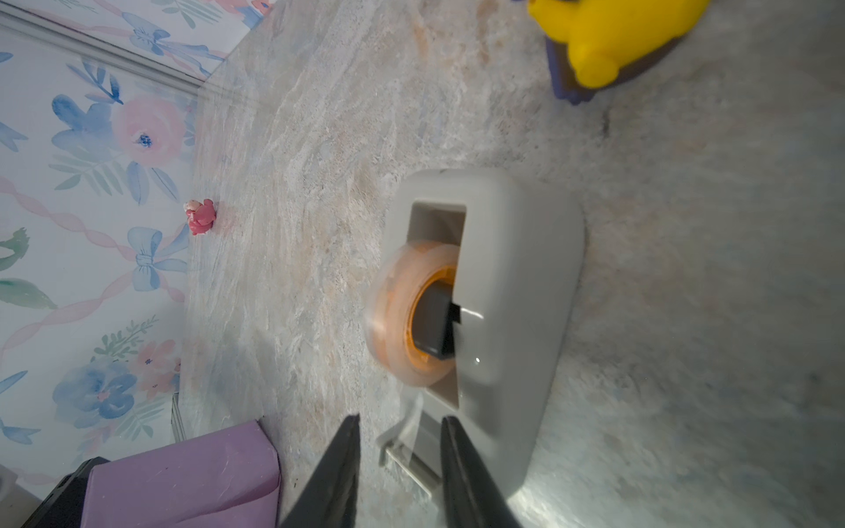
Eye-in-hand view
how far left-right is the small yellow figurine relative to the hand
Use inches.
2.3in to the right
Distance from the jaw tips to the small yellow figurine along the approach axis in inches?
1.4in
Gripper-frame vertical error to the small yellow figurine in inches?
4.1in up
